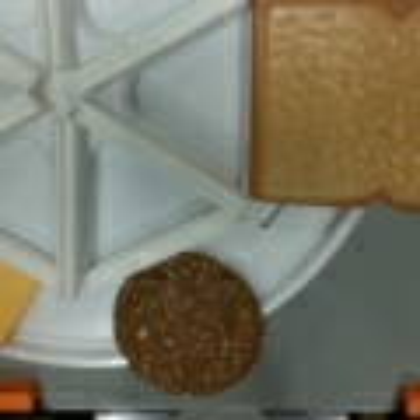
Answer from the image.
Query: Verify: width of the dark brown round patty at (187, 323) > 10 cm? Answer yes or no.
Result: No.
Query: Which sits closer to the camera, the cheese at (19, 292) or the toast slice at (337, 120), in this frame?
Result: The toast slice.
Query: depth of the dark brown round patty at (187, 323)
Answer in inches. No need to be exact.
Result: 10 in.
